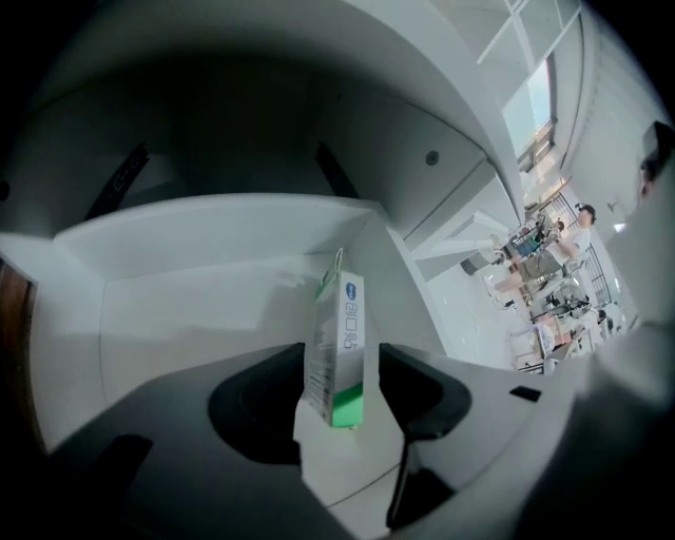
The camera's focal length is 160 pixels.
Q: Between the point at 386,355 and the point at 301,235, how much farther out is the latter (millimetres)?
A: 82 millimeters.
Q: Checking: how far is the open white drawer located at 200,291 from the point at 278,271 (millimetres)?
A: 87 millimeters.
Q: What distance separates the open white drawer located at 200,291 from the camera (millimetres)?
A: 131 millimeters.
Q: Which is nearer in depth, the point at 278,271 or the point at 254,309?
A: The point at 254,309.
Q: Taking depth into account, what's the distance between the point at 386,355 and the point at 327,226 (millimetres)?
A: 132 millimeters.
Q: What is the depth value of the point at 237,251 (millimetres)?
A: 145 millimeters.
